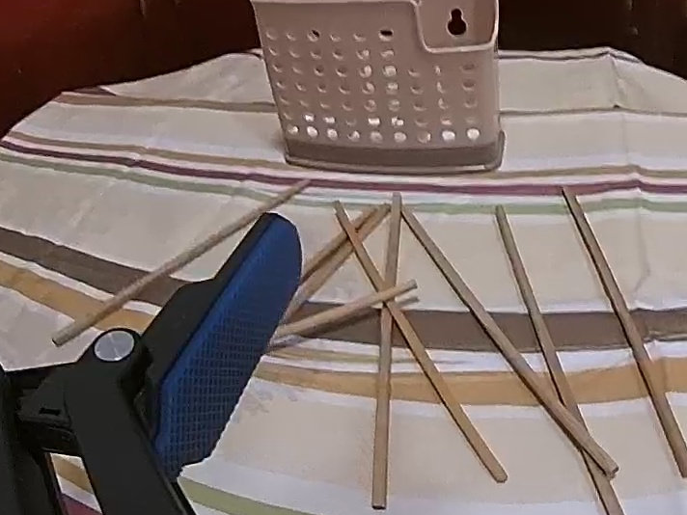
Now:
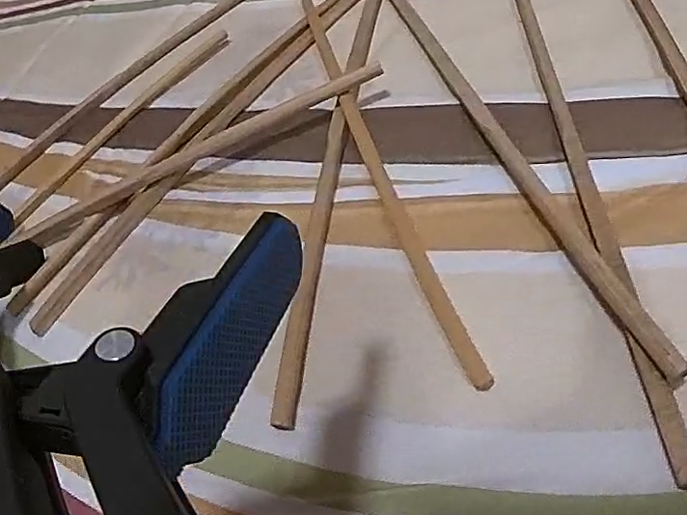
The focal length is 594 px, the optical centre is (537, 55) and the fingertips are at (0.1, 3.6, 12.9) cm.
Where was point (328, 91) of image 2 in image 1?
[379, 298]
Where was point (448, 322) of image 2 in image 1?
[476, 443]
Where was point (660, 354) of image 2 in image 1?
[602, 460]
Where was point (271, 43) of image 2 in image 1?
[320, 249]
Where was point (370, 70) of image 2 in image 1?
[405, 284]
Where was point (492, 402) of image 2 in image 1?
[506, 490]
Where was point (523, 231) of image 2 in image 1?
[517, 394]
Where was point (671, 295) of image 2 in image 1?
[606, 430]
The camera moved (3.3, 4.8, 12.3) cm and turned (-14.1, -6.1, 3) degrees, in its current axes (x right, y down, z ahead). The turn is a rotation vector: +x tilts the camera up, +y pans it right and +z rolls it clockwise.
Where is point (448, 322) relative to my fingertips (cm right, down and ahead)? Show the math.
In image 1: (476, 443)
Lens distortion: noticeable, but triangulation still works here
With the camera's turn undone = (476, 443) rotated by (14.1, 6.1, -3) degrees = (557, 260)
Parallax in x = 557 - 448 = 109 px
Pixels from centre = 557 - 537 = 20 px
Depth = (focal length × move right - pixels from centre × move ahead) / parallax = (594 × 3.3 - 20 × 12.3) / 109 = (1960.2 - 246) / 109 = 1714.2 / 109 = 15.7 cm
Right of the camera ≈ -2.5 cm
Down from the camera ≈ 7.7 cm
From the fingertips = (right, down, depth) - fingertips = (-2.5, 7.7, 15.7) - (0.1, 3.6, 12.9) = (-2.6, 4.1, 2.8) cm
Is that point where the fingertips would close? no
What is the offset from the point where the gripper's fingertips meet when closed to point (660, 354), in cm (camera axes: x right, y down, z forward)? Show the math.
In image 1: (602, 460)
Lens distortion: too large to triangulate
Estimated depth ≈ 13.5 cm
Right of the camera ≈ 3.1 cm
Down from the camera ≈ 7.6 cm
From the fingertips = (right, down, depth) - fingertips = (3.1, 7.6, 13.5) - (0.1, 3.6, 12.9) = (3.0, 4.0, 0.6) cm
Is that point where the fingertips would close? no
